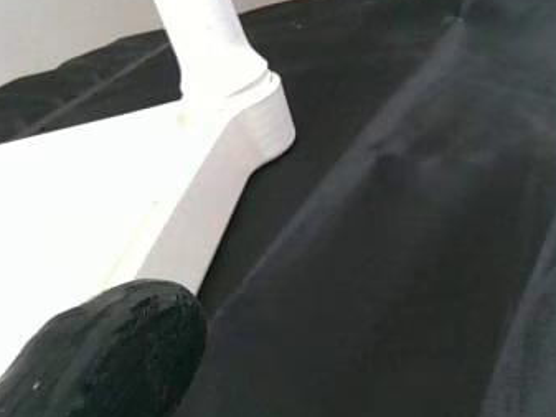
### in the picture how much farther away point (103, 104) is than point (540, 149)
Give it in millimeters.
230

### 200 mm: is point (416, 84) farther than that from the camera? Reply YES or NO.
YES

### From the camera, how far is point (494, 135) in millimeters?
287

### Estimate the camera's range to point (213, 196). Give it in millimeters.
279

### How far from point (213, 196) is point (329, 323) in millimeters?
89

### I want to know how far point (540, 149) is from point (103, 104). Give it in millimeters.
330

